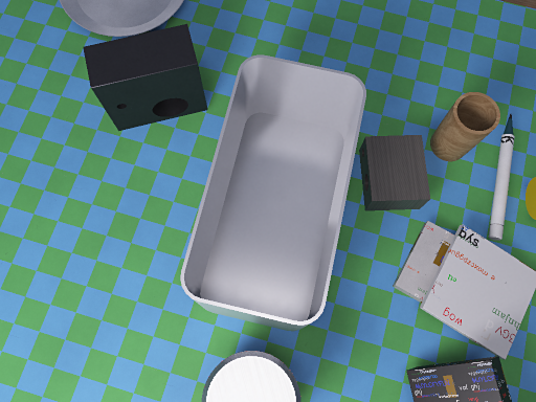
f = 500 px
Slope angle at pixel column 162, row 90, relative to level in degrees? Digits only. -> 90
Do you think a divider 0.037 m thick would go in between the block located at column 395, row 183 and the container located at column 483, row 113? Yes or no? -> no
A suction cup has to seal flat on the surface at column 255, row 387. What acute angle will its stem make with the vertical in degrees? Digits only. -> 0
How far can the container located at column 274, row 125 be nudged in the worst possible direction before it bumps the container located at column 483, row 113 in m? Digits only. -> 0.090
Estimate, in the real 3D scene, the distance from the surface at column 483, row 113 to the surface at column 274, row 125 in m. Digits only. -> 0.212
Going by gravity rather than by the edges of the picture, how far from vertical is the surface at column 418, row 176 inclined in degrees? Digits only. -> 90
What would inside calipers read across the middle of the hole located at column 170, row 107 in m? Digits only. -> 0.038
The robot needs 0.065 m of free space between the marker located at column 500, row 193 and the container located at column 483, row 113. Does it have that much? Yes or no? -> no
